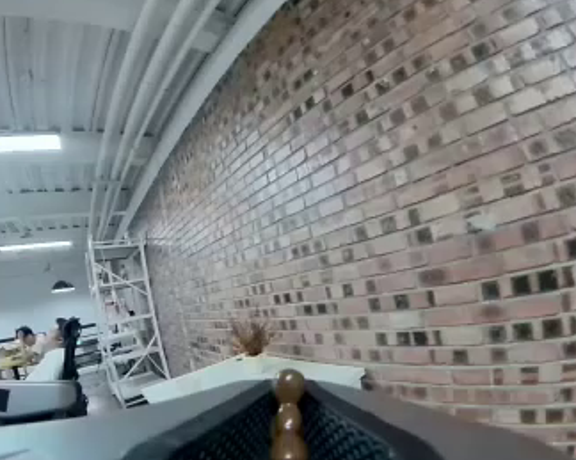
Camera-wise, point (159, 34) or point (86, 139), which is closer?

point (159, 34)

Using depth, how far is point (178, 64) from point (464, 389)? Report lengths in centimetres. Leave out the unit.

212

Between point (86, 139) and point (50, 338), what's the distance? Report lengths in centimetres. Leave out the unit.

194

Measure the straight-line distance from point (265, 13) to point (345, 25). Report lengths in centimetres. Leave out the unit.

59

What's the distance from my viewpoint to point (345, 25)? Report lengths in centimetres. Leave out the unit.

87

